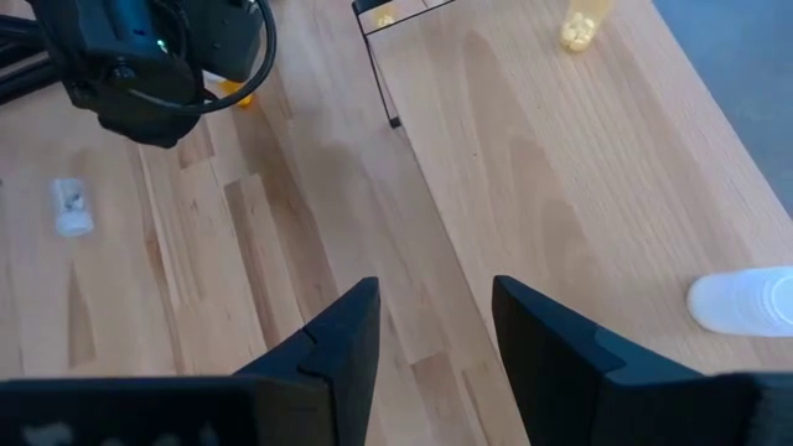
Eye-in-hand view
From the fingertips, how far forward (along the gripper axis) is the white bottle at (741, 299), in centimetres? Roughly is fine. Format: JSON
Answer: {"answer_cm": 7}
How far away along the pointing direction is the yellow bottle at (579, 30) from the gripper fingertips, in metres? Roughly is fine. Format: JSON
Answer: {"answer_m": 0.21}
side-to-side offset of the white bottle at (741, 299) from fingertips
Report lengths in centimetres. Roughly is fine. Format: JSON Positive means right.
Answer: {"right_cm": 15}
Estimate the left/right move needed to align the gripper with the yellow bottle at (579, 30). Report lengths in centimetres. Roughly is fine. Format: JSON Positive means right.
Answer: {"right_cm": 11}
